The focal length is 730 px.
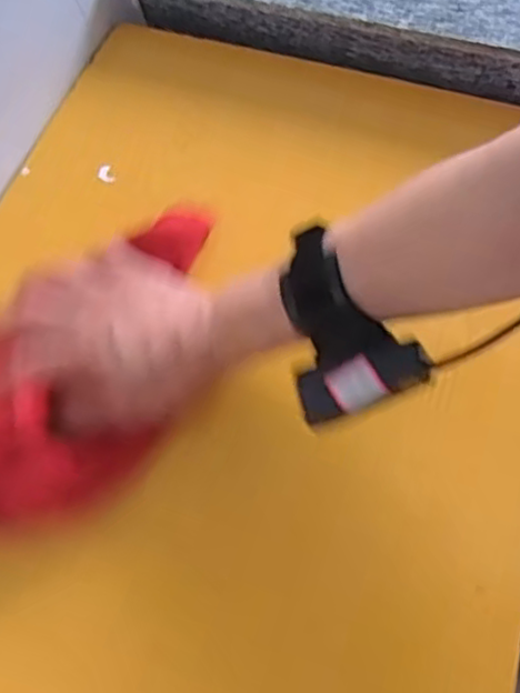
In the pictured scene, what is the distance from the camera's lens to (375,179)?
20.58 inches

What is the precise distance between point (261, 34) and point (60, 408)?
1.149 feet

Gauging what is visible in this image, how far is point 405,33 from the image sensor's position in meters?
0.51

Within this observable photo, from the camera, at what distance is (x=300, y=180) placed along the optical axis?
1.696 feet

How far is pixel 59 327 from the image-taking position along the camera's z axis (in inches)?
17.91

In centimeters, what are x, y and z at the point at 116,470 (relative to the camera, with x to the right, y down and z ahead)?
(-7.5, 6.2, 44.0)

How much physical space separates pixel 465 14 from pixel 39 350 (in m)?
0.37

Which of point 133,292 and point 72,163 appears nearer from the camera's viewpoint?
point 133,292

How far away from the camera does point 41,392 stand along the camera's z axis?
17.52 inches

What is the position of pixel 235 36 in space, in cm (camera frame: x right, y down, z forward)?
(-2.5, -27.3, 61.6)

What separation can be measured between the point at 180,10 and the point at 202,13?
22 mm

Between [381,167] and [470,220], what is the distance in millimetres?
207

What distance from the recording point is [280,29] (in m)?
0.58

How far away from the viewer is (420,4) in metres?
0.51

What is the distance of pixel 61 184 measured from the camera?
54.1cm

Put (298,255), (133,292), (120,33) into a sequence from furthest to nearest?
(120,33) > (133,292) > (298,255)

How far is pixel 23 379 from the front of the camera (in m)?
0.45

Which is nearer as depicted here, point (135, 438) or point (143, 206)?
point (135, 438)

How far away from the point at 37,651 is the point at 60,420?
0.13 metres

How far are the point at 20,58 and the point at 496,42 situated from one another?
656 millimetres

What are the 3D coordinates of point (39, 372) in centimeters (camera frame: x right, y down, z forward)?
(-12.1, 1.0, 44.8)

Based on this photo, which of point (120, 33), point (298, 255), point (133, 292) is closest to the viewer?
point (298, 255)

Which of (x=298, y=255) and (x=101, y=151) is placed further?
(x=101, y=151)
